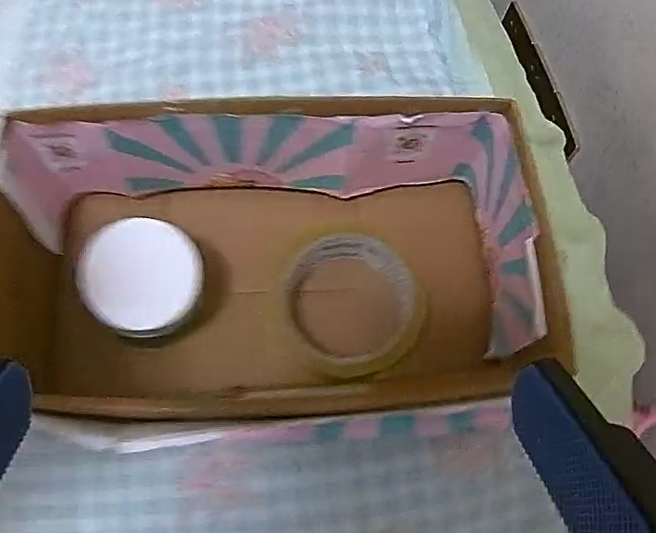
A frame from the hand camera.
Q: Estimate depth: the spot at column 577, row 122.
A: 63.2 cm
Q: Estimate depth: the spot at column 417, row 498.
A: 33.4 cm
Q: Estimate depth: the spot at column 600, row 103.
A: 58.0 cm
Q: Estimate depth: the spot at column 652, row 123.
A: 49.8 cm
Q: Estimate depth: the spot at column 521, row 239.
A: 31.8 cm
